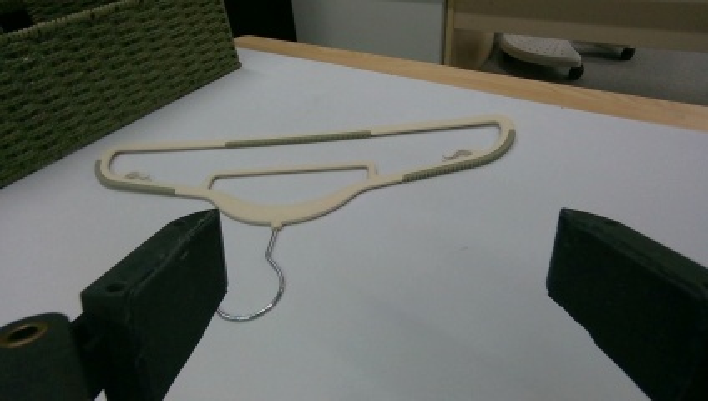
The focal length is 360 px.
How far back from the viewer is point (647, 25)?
3.563 feet

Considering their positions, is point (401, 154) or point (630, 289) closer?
point (630, 289)

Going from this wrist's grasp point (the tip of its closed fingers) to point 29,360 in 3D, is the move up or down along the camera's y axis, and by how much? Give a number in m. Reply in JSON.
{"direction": "down", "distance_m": 0.016}

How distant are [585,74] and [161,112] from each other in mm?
1848

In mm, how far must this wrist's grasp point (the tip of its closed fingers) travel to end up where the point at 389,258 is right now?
139

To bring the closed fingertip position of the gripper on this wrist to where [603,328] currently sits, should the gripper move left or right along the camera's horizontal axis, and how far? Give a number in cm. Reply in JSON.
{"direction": "right", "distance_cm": 4.5}

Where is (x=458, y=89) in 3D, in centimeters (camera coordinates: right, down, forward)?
(12.0, -12.6, 41.4)

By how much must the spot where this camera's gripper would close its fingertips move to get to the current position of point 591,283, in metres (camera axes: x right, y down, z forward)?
(0.044, 0.012, -0.033)

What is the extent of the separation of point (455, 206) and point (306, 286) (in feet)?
0.41

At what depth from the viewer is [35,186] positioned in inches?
13.92

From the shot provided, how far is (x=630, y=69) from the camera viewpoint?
1.65m

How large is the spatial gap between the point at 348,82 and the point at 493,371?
369mm

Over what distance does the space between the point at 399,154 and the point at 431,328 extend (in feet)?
0.56

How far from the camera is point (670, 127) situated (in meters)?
0.32

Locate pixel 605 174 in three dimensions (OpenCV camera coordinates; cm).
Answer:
(19.9, -2.0, 28.4)

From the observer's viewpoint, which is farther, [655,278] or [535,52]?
[535,52]

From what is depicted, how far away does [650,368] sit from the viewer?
6.8cm

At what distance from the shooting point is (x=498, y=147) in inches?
12.50

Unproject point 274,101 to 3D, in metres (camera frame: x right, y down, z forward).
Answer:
(-0.096, -0.120, 0.440)

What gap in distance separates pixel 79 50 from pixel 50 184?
141 mm

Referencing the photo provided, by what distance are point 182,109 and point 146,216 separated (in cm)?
19.5

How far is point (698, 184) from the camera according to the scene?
0.27 m

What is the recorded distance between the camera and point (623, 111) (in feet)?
1.24

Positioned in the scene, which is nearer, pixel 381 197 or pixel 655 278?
pixel 655 278

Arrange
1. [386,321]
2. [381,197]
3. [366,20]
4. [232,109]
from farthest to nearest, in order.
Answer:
1. [366,20]
2. [232,109]
3. [381,197]
4. [386,321]

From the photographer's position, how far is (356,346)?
20.3cm

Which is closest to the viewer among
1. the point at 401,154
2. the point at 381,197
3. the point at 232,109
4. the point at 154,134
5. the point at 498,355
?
the point at 498,355
